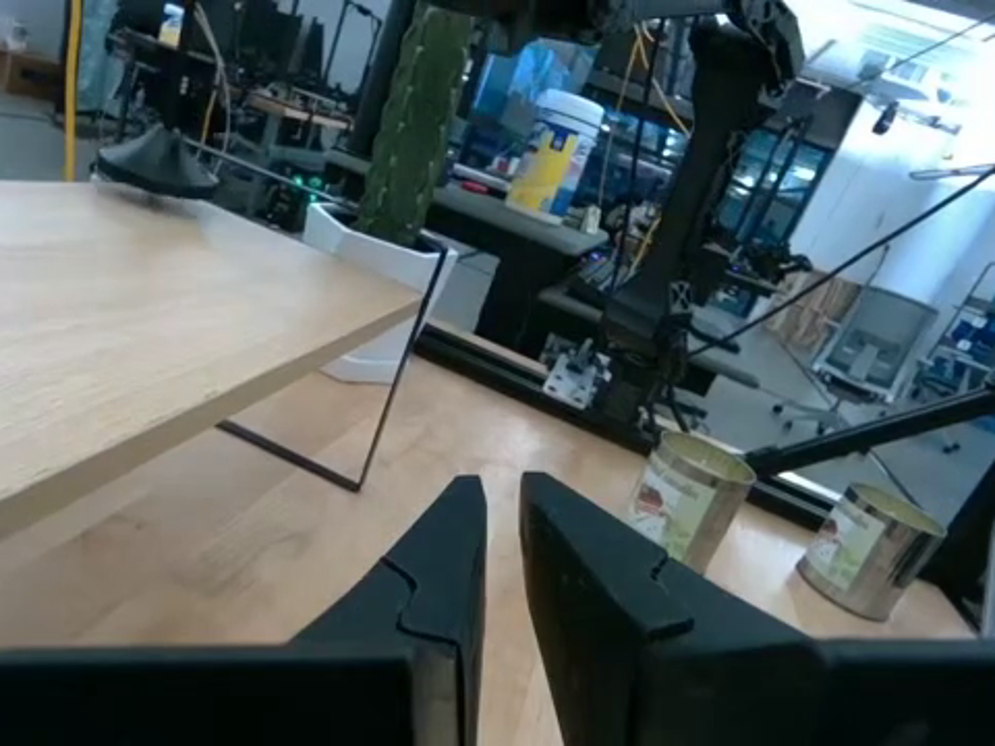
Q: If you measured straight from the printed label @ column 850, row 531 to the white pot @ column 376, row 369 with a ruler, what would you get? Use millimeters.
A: Around 433 mm.
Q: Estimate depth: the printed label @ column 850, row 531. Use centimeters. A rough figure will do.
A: Around 55 cm.
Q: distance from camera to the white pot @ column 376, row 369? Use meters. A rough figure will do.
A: Around 0.64 m.
